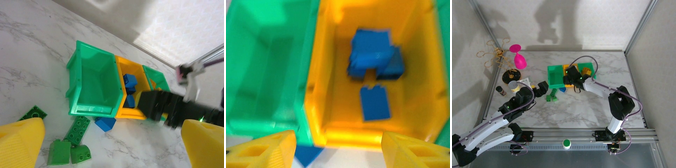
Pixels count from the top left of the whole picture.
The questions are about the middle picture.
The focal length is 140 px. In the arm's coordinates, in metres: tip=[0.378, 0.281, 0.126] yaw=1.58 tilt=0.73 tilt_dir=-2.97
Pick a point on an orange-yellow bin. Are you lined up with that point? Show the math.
Orange-yellow bin: pixel (359, 134)
Where the gripper would land, going straight down: (346, 134)
Error right in the picture ≈ 0.014 m
Error up in the picture ≈ 0.000 m
Picture right, in the arm's axes = (cos(yaw), sin(yaw)) = (cos(1.58), sin(1.58)) = (-0.009, 1.000)
Picture up, in the arm's axes = (-sin(yaw), cos(yaw)) = (-1.000, -0.009)
Move = error right × picture right + error up × picture up = 0.014 × (-0.009, 1.000) + 0.000 × (-1.000, -0.009) = (0.000, 0.014) m
Goal = tip + move = (0.378, 0.281) + (0.000, 0.014) = (0.378, 0.295) m
Distance to move = √(0.000² + 0.014²) = 0.014 m
Lined up (within 0.02 m)? 0.014 < 0.02, so yes
